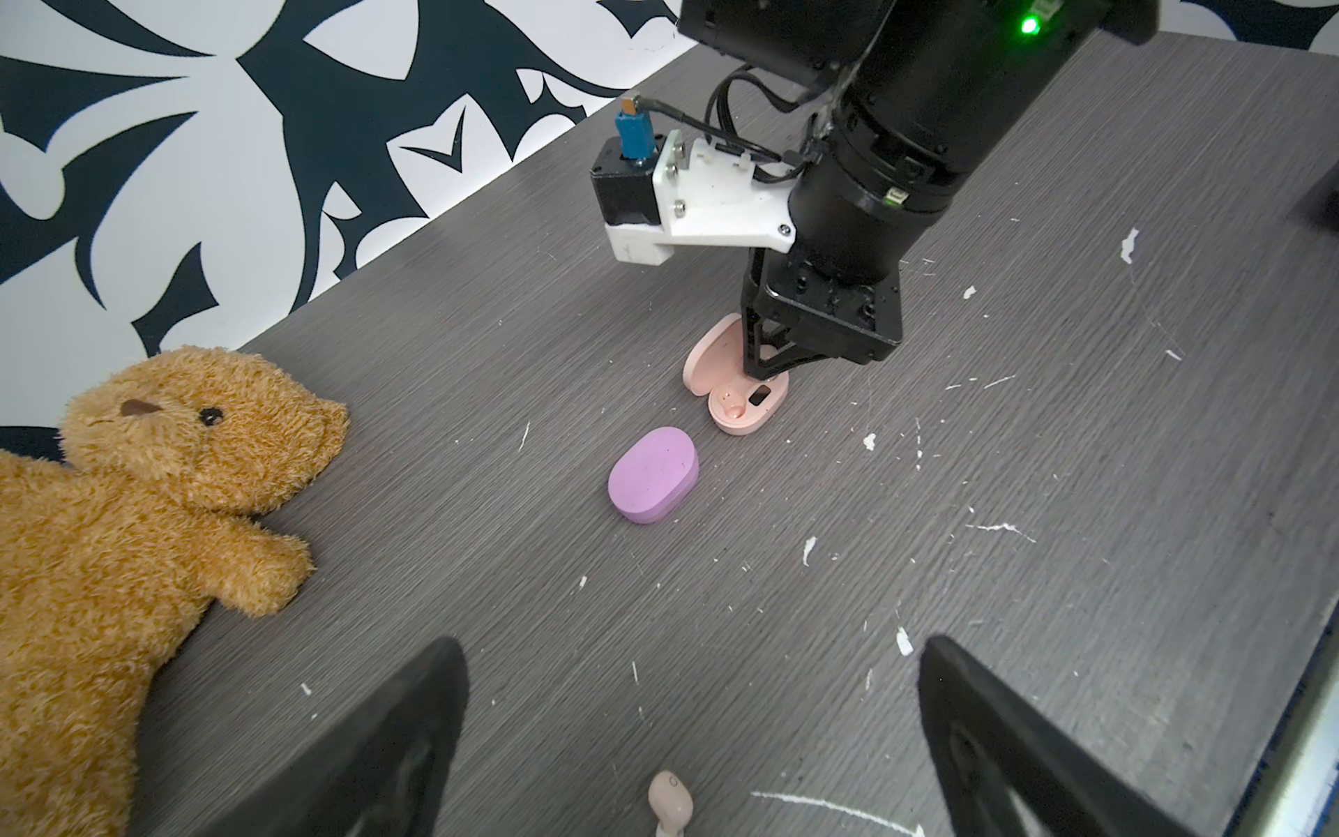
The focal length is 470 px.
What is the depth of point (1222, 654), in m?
0.208
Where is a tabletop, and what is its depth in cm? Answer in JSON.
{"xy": [1086, 507], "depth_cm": 25.0}
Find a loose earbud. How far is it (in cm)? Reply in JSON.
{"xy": [671, 793], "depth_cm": 21.2}
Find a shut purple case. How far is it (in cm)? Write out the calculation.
Pixel: (653, 476)
Opposite edges: (618, 512), (691, 439)
Size in the image = sqrt((691 - 618)**2 + (512 - 439)**2) = 103 px
True size ~ 5.9 cm
Distance from the camera = focal length * true size / size in the image = 470 * 5.9 / 103 = 26.9 cm
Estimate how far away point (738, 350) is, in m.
0.309
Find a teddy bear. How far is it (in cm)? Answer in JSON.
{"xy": [144, 493], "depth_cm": 29.6}
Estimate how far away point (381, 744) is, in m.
0.072
